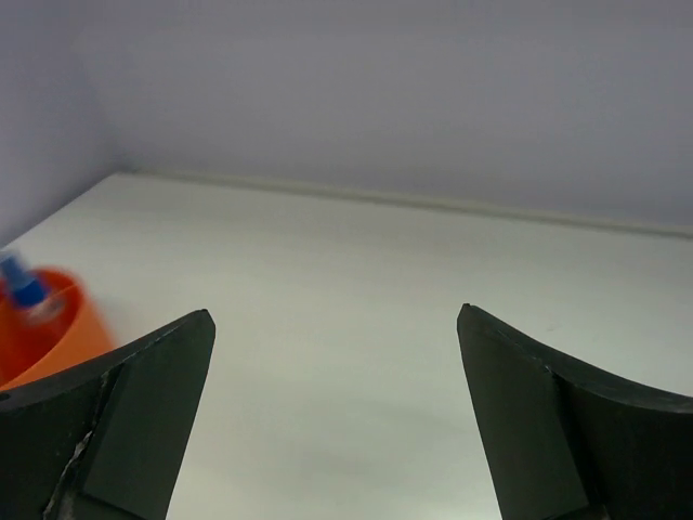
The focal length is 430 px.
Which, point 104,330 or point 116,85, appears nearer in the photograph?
point 104,330

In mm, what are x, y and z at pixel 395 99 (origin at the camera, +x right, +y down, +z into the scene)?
(62, -215, 559)

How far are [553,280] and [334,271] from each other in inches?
9.33

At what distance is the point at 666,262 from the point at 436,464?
35.4 cm

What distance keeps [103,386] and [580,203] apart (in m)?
0.612

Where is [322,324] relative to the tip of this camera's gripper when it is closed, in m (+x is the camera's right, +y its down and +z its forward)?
(-0.021, 0.041, 0.275)

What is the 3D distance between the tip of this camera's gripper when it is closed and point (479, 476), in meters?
0.224

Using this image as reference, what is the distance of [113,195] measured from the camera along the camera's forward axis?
0.664 meters

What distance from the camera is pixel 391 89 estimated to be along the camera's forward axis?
553 millimetres

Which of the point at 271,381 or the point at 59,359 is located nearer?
the point at 59,359

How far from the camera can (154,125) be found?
701 mm

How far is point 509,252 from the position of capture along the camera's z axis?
0.493 metres

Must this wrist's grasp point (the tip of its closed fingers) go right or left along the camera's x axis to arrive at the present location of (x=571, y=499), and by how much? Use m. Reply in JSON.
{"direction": "right", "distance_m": 0.045}

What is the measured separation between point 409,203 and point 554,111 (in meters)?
0.210

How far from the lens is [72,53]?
652 mm

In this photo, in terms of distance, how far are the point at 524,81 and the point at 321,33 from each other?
0.256 metres

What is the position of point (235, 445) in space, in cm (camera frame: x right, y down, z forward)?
(-8.8, 14.2, 33.0)

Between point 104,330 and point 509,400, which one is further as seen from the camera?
point 104,330

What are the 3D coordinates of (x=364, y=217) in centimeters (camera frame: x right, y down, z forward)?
(2.1, -6.1, 57.1)

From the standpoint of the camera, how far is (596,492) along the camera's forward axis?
0.068 meters

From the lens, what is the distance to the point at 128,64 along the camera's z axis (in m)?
0.640

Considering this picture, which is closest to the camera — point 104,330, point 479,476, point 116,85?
point 479,476

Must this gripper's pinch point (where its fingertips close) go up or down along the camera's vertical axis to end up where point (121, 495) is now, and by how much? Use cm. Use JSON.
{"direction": "down", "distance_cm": 3.1}

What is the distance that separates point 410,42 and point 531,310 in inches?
13.42

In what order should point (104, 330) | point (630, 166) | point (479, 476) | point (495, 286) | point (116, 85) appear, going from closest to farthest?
1. point (479, 476)
2. point (104, 330)
3. point (495, 286)
4. point (630, 166)
5. point (116, 85)

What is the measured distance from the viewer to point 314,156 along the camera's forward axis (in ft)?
2.131

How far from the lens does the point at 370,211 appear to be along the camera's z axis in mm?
580
